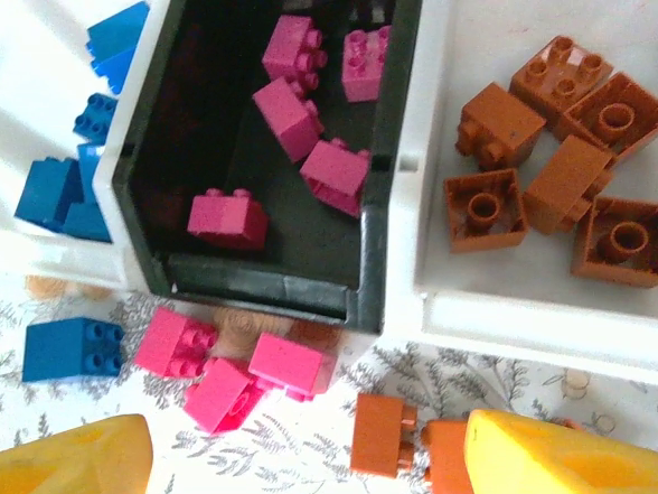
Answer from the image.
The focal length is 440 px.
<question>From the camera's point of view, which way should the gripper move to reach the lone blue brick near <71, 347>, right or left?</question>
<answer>Left</answer>
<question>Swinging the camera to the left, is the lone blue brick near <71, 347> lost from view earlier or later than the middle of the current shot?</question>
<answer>Later</answer>
